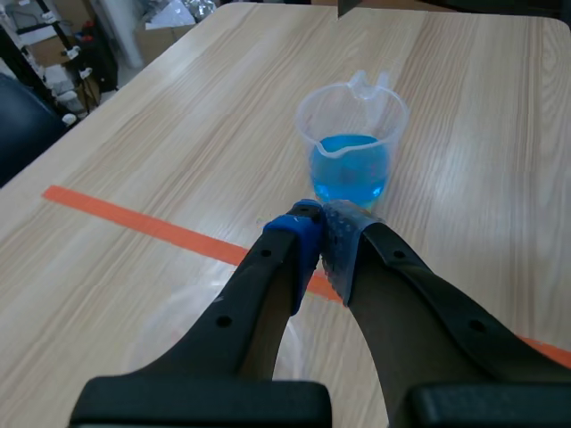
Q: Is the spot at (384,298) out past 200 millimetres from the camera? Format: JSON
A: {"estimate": false}
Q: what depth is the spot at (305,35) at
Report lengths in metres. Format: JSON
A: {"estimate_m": 0.589}
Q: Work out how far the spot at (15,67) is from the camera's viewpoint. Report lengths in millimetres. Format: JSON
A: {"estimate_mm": 1442}
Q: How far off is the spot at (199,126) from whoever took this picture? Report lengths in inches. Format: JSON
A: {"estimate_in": 18.0}
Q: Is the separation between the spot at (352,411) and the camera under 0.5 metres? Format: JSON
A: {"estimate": true}
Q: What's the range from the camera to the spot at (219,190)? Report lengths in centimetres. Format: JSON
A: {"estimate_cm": 37.9}
